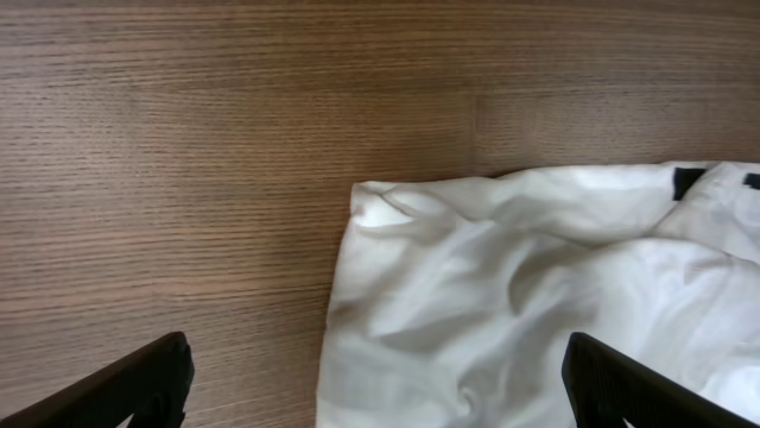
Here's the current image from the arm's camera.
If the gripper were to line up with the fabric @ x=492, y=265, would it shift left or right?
Right
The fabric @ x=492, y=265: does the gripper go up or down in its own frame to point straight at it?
Down
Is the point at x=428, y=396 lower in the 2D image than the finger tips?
Yes
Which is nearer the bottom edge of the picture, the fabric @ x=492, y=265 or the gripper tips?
The gripper tips
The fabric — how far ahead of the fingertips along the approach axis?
114 mm
